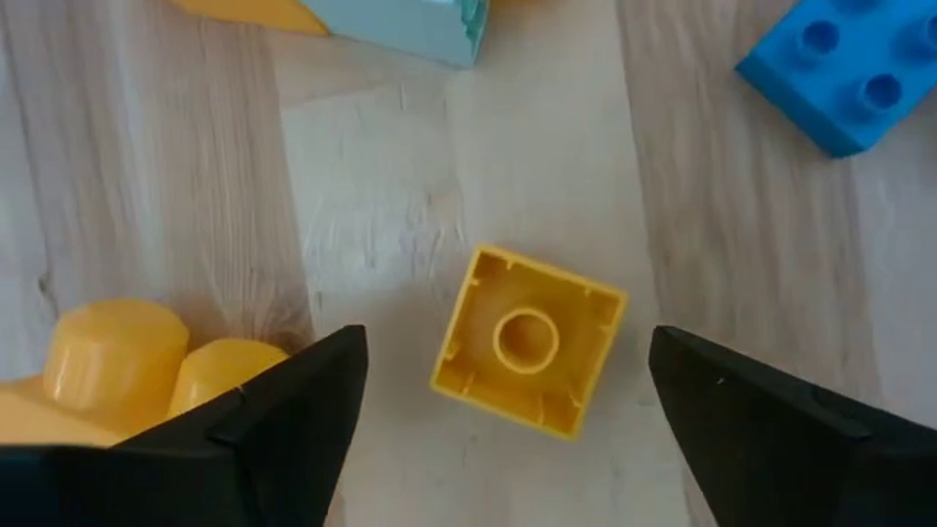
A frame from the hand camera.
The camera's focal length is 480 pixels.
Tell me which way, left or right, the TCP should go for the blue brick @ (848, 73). I'm going with right.
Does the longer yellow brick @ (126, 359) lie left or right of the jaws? Should be left.
